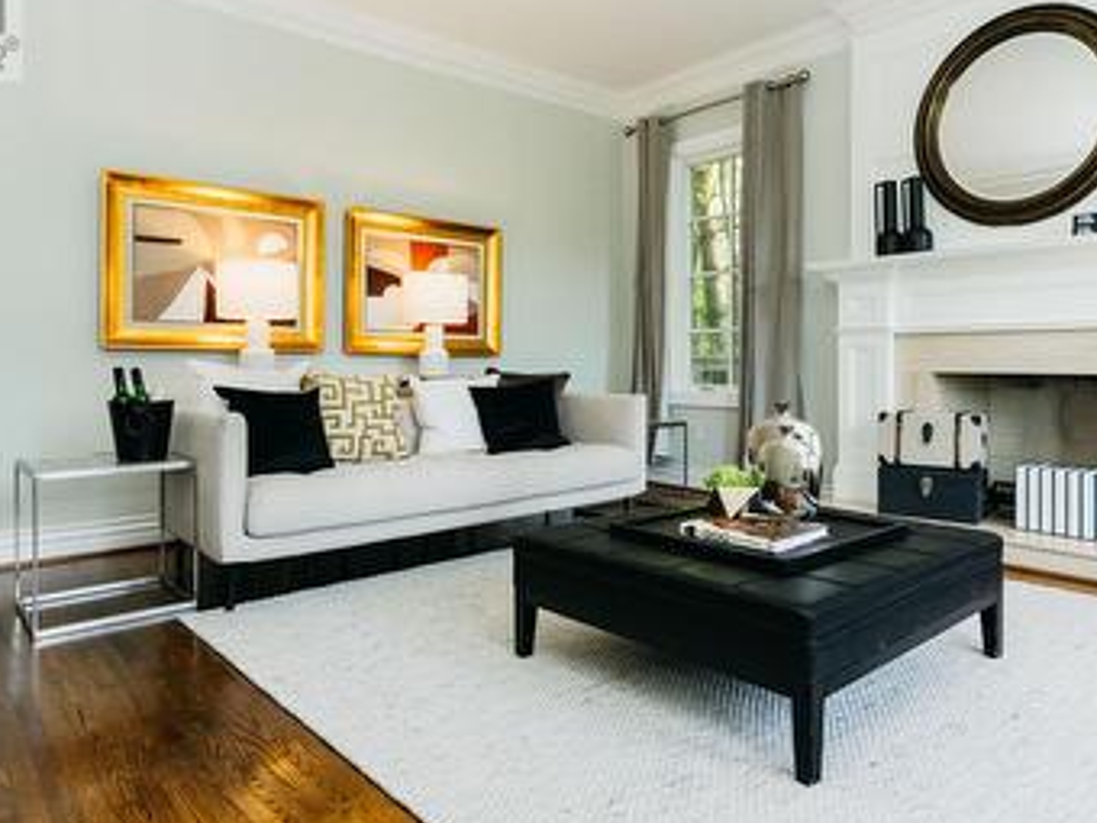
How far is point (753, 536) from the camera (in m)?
2.176
